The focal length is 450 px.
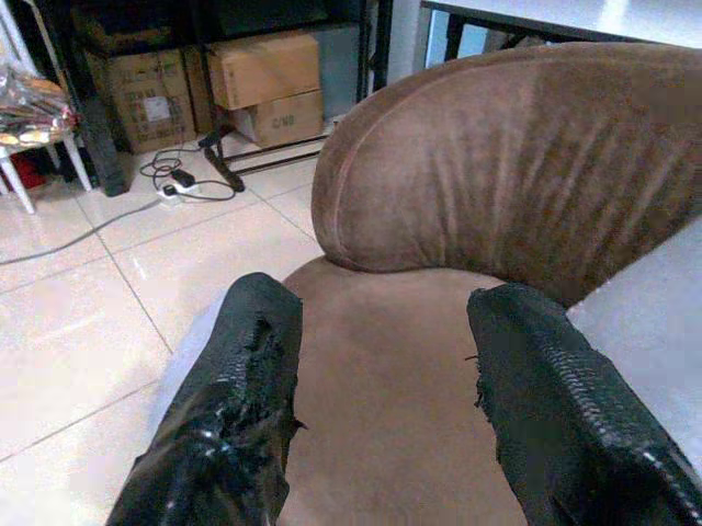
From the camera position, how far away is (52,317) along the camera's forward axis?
116.3 cm

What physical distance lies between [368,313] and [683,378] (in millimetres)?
376

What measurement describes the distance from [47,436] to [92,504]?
199mm

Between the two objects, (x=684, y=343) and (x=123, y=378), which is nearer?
(x=684, y=343)

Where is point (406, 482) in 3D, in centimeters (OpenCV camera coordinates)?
(5.4, 23.0, 45.7)

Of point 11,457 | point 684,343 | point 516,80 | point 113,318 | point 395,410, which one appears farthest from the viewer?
point 113,318

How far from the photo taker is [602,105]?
0.620 m

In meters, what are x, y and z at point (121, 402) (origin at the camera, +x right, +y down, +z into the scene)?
(-0.514, 0.317, 0.973)

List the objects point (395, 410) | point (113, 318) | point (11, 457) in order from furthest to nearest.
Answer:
point (113, 318) > point (11, 457) > point (395, 410)

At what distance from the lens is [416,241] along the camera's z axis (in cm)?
73.7

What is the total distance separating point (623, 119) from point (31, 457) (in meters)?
1.199

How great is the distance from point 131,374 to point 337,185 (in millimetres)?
712

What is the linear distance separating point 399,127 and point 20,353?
105.7 centimetres

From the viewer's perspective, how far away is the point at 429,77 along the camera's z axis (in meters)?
0.701

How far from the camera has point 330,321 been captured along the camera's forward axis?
25.18 inches

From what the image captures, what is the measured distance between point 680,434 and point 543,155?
1.346ft

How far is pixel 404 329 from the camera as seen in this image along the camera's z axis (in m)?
0.627

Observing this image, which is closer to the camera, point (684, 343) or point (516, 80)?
point (684, 343)

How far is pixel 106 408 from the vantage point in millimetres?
963

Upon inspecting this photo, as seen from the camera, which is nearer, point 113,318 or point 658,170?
point 658,170

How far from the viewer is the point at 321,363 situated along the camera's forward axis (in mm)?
582

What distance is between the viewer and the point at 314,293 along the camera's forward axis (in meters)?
0.701

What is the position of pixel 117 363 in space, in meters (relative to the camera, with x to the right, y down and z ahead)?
(-0.564, 0.249, 1.054)
